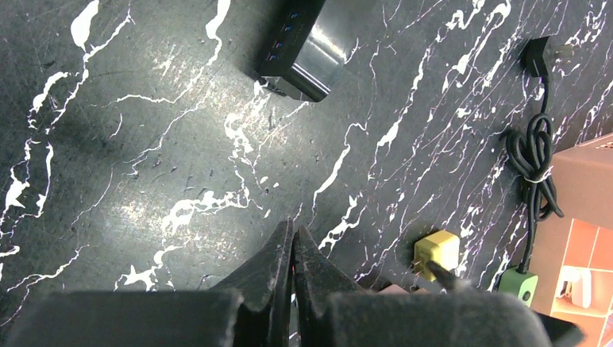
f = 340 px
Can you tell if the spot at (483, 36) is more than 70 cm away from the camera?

nope

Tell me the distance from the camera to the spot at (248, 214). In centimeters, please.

26.3 cm

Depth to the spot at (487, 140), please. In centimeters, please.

39.7 cm

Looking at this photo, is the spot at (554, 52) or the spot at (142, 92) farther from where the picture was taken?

the spot at (554, 52)

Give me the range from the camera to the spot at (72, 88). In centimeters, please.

18.6 cm

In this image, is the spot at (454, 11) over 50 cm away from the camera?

nope

